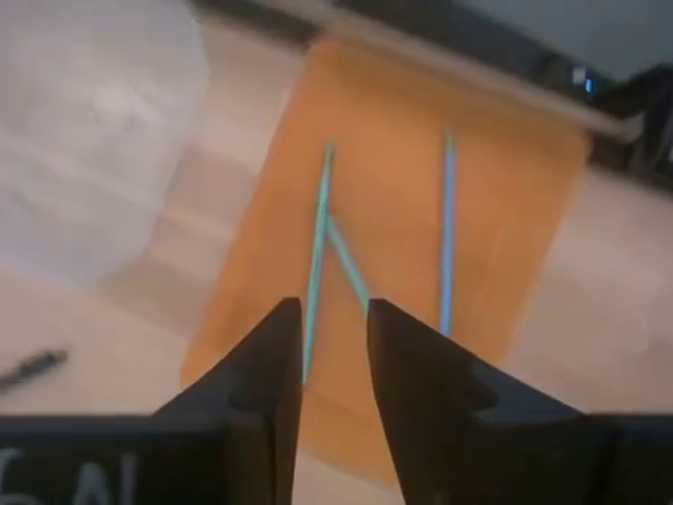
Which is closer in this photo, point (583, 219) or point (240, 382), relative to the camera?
point (240, 382)

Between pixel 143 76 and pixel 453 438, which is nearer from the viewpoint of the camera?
pixel 453 438

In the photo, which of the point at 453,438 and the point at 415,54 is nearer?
the point at 453,438

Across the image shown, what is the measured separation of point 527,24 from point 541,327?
0.759ft

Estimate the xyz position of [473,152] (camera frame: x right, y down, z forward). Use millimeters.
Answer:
(101, -75, 348)

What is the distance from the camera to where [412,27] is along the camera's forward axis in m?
0.355

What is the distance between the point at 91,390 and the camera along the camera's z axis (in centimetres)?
34.5

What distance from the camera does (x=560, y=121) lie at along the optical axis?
0.958 ft

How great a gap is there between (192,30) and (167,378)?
0.273 m

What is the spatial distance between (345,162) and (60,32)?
9.89 inches

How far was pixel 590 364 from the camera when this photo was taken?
0.360 m

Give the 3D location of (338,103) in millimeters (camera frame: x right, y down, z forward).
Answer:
(1, -112, 341)

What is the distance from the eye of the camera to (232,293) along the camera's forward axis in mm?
348

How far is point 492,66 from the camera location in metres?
0.356

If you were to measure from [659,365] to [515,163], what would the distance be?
188 millimetres

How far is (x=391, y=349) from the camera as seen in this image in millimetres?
89

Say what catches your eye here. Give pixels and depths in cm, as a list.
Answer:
- orange tray (505,223): 35.3 cm

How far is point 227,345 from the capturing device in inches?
13.71
